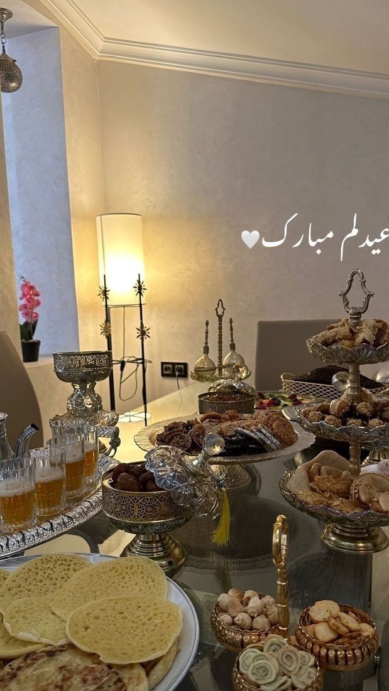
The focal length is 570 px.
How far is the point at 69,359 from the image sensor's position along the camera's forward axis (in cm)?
150

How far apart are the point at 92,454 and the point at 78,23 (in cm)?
344

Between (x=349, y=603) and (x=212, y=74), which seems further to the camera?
(x=212, y=74)

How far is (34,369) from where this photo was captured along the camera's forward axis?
11.0ft

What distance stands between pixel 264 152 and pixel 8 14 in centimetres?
173

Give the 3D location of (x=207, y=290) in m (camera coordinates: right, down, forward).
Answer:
(0.09, -0.39, 4.07)

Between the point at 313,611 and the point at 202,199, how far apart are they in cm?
360

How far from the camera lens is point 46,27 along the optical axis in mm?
3585

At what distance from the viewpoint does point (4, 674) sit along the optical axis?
1.91 ft

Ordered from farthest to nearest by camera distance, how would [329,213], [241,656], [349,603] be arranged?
[329,213] > [349,603] > [241,656]

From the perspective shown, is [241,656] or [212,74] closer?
[241,656]

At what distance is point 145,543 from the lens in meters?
0.91

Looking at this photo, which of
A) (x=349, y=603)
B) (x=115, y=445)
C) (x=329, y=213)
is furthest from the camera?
(x=329, y=213)

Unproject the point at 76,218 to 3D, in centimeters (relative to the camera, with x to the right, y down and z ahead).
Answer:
(-79, -85, 384)

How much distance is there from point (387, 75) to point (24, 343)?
2744mm

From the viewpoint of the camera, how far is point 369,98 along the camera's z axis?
367 centimetres

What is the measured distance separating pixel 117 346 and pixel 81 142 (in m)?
1.47

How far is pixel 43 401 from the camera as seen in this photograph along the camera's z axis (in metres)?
3.46

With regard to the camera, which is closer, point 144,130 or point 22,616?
point 22,616

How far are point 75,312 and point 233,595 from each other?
10.7 ft

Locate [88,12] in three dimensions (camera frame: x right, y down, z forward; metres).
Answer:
(-0.67, -2.09, 3.65)

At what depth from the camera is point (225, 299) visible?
406 centimetres

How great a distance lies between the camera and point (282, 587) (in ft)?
2.21
